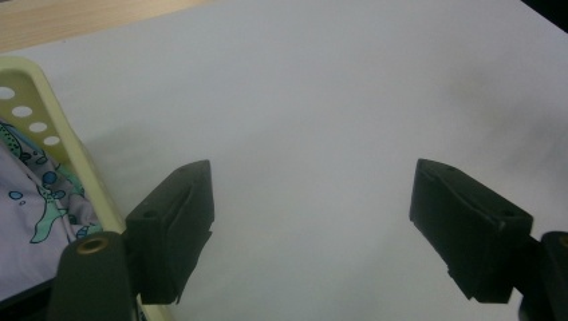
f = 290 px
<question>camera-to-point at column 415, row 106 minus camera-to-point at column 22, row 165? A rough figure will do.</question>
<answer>15cm, approximately.</answer>
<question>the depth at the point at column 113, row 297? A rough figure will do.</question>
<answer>It's roughly 5cm from the lens.</answer>
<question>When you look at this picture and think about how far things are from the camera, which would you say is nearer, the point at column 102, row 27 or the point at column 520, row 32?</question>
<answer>That's the point at column 102, row 27.</answer>
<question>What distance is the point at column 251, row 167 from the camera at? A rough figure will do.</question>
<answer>It's 24cm away.</answer>
